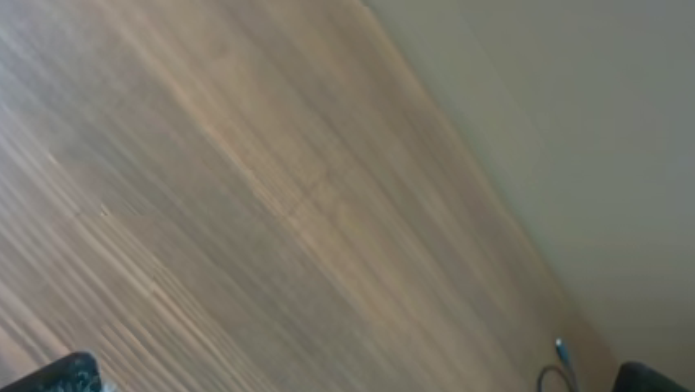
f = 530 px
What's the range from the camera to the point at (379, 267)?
Somewhere near 595 millimetres.

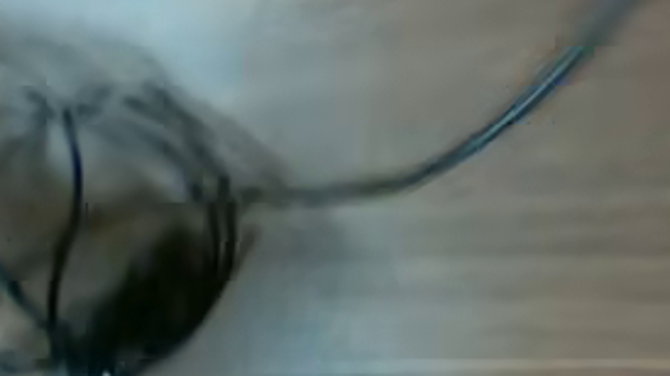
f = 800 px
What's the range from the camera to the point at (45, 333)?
Somewhere near 316 millimetres.

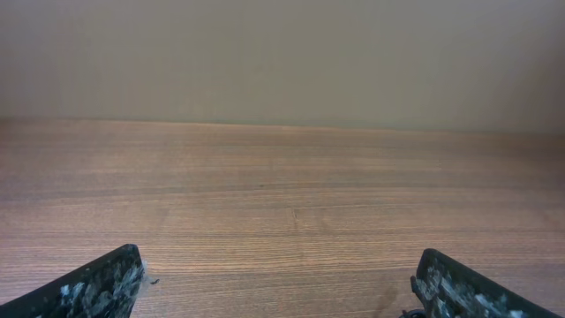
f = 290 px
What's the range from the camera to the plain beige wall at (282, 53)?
Somewhere near 569 millimetres.

